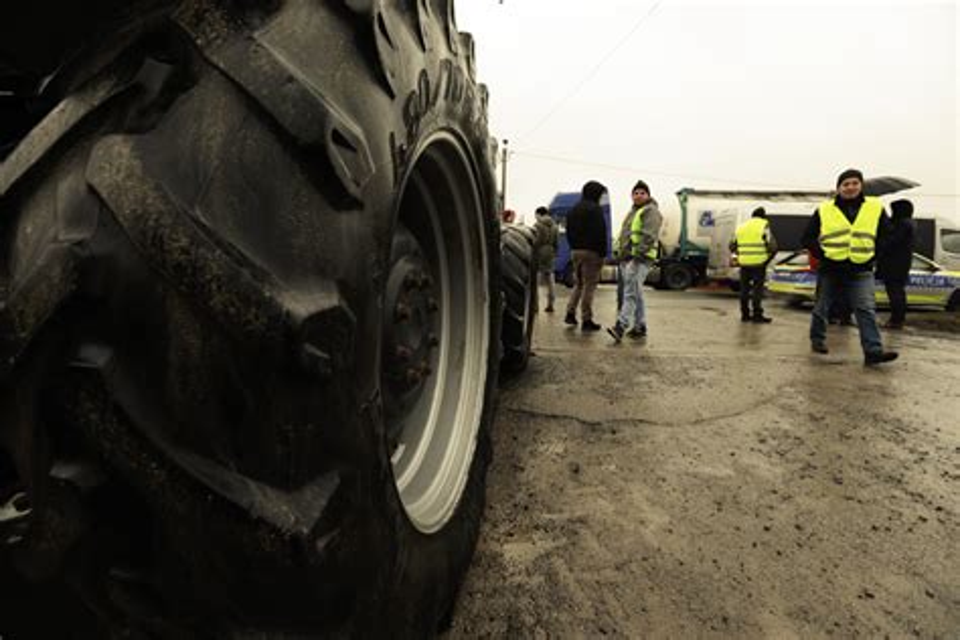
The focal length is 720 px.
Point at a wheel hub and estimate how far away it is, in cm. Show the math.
Pixel: (408, 333)
Opposite edges: (395, 436), (412, 235)
Apparent size = sqrt((412 - 395)^2 + (436 - 235)^2) = 202 px
Actual size: about 54.3 cm
Distance = focal length * actual size / apparent size = 720 * 54.3 / 202 = 193.5 cm
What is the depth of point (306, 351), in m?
1.40
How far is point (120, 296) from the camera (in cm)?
137.8
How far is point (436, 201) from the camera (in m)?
2.14
